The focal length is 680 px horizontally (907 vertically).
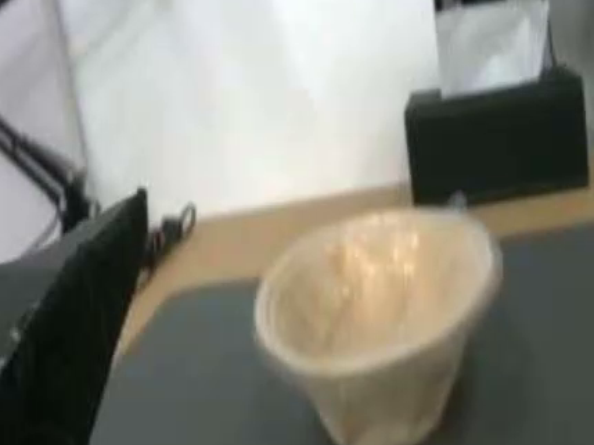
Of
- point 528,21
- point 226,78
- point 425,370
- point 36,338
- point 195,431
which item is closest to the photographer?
point 36,338

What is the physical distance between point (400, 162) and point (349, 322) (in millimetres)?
476

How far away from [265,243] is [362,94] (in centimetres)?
21.9

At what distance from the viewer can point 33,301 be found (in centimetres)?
9.2

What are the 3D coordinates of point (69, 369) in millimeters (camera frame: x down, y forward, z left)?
(16, 99, 32)

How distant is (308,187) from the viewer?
0.957 metres

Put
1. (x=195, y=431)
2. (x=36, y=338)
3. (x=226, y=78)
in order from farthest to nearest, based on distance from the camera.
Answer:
(x=226, y=78), (x=195, y=431), (x=36, y=338)

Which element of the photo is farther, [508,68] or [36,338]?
[508,68]

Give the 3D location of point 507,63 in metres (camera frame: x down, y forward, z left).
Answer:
(-0.138, 0.763, -0.244)

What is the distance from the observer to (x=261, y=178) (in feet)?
3.179

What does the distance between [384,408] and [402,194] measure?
1.754 feet

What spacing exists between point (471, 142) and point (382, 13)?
0.221 m

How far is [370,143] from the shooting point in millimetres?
926

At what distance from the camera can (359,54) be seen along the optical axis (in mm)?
907

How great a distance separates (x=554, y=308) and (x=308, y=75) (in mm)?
510

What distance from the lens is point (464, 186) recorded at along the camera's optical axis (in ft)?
2.466

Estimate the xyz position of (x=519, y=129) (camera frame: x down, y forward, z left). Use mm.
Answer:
(-77, 725, -246)

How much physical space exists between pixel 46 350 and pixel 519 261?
0.544 metres

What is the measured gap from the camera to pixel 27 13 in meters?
0.963

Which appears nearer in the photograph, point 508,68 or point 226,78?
point 508,68

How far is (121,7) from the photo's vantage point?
3.173 feet

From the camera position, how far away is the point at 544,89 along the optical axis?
717mm
